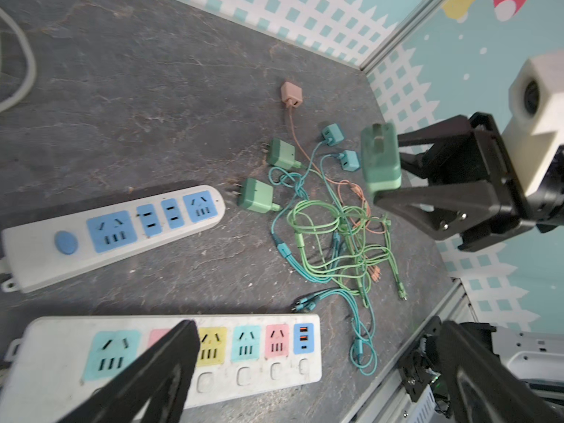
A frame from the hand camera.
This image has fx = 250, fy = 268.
To separate the plug seen at (256, 193) from the gripper, is it good advice to move the plug seen at (256, 193) toward the camera image's left?
=> Yes.
In the camera image, which way should you move to go from the plug seen at (256, 193) toward the small power strip seen at (56, 248), right or left?
=> Left.
With focus locked on the plug seen at (256, 193), does the small power strip seen at (56, 248) sit behind the focus or in front of the focus?
=> In front of the focus.
Flicking between left and right images of a stereo camera here, which would appear to jump less: the plug seen at (256, 193) or the small power strip seen at (56, 248)?
=> The plug.
Scanning the image from right to left, would you reach the small power strip seen at (56, 248) before or after the gripper?
=> After.
